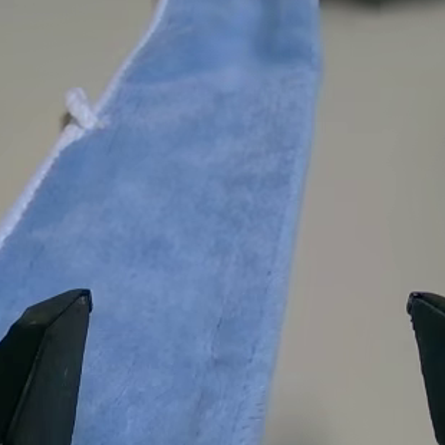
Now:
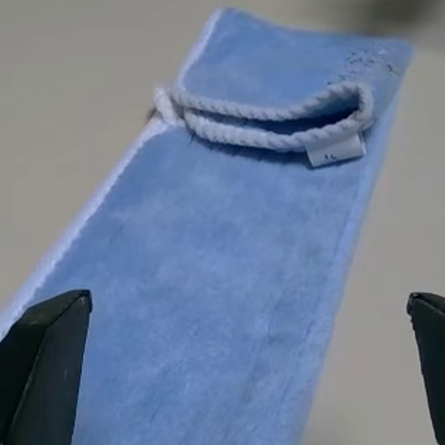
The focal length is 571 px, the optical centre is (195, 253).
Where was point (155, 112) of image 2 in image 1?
[70, 118]
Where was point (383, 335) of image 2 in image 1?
[331, 345]
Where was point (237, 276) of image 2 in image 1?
[174, 294]
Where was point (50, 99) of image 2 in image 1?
out of view
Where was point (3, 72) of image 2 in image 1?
out of view
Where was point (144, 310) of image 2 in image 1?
hidden
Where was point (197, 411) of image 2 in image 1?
out of view
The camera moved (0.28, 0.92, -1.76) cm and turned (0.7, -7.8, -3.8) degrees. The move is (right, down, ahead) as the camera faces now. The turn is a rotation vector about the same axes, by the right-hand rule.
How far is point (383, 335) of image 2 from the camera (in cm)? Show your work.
Match in image 1: (331, 345)
Lens distortion: small
With the camera's turn undone = (331, 345) rotated by (-0.7, 7.8, 3.8) degrees = (410, 368)
Disparity in y = 368 − 335 = 33 px
Pixels from centre = 368 − 253 = 115 px
Depth = (focal length × move down − pixels from centre × move ahead) ÷ disparity = (571 × 0.92 − 115 × (-1.76)) ÷ 33 = (525.32 − (-202.4)) ÷ 33 = 727.72 ÷ 33 = 22.1 cm
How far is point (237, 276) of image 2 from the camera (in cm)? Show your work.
Match in image 1: (174, 294)
Lens distortion: small
With the camera's turn undone = (174, 294) rotated by (-0.7, 7.8, 3.8) degrees = (249, 302)
Disparity in y = 302 − 276 = 26 px
Pixels from centre = 302 − 253 = 49 px
Depth = (focal length × move down − pixels from centre × move ahead) ÷ disparity = (571 × 0.92 − 49 × (-1.76)) ÷ 26 = (525.32 − (-86.24)) ÷ 26 = 611.56 ÷ 26 = 23.5 cm
